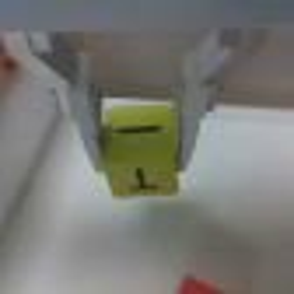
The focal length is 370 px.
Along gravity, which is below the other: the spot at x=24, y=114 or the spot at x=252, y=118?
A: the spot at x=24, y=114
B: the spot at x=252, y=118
B
